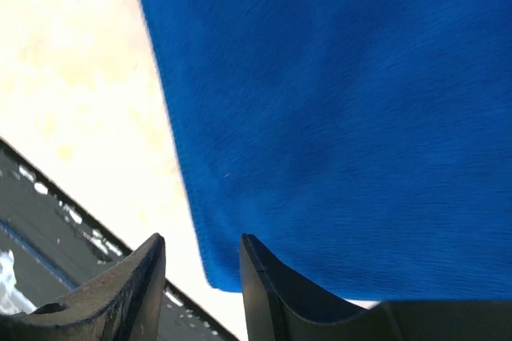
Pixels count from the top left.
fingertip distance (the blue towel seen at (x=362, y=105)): 8.6 cm
